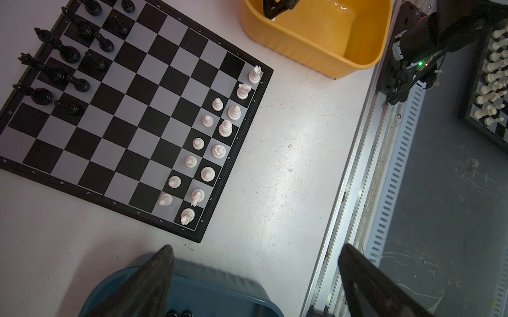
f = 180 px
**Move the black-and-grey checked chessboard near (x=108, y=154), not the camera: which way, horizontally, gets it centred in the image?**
Right

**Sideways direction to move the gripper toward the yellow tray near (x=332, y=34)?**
Right

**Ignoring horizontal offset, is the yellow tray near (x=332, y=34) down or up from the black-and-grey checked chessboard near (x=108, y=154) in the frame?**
Up

